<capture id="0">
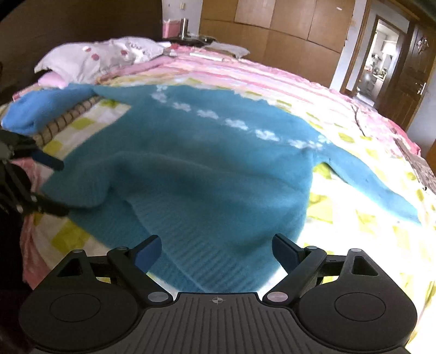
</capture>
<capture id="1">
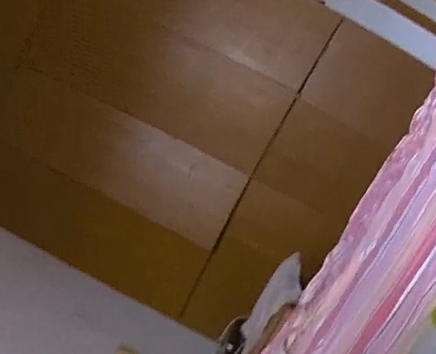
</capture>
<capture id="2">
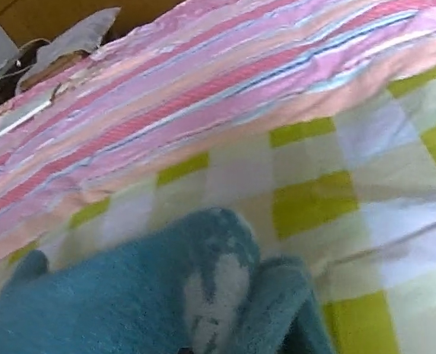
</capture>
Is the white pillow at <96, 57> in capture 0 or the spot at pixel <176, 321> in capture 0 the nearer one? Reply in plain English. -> Depth-wise, of the white pillow at <96, 57> in capture 0 and the spot at pixel <176, 321> in capture 0, the nearer is the spot at pixel <176, 321> in capture 0.
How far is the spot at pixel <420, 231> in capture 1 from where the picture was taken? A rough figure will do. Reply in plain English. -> Relative to the camera, the spot at pixel <420, 231> in capture 1 sits at a depth of 638 millimeters.
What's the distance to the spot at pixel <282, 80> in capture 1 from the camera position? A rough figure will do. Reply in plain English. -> Along the camera's viewing axis, the spot at pixel <282, 80> in capture 1 is 2125 millimeters out.
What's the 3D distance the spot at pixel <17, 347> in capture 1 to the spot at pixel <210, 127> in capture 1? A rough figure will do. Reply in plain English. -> Going straight from the spot at pixel <17, 347> in capture 1 to the spot at pixel <210, 127> in capture 1 covers 1216 millimeters.
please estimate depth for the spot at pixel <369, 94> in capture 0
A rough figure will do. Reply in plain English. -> From where the picture was taken, the spot at pixel <369, 94> in capture 0 is about 3616 millimeters away.
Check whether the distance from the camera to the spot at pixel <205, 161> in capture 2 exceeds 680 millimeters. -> no
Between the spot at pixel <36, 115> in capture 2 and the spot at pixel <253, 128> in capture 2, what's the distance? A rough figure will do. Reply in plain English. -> Straight-line distance, the spot at pixel <36, 115> in capture 2 to the spot at pixel <253, 128> in capture 2: 695 millimeters.
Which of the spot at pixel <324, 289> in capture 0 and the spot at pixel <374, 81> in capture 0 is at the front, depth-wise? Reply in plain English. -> Of the spot at pixel <324, 289> in capture 0 and the spot at pixel <374, 81> in capture 0, the one in front from the camera's view is the spot at pixel <324, 289> in capture 0.
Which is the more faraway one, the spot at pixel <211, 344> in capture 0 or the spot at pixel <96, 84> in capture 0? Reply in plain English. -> Checking the spot at pixel <211, 344> in capture 0 against the spot at pixel <96, 84> in capture 0, the farther from the camera turns out to be the spot at pixel <96, 84> in capture 0.
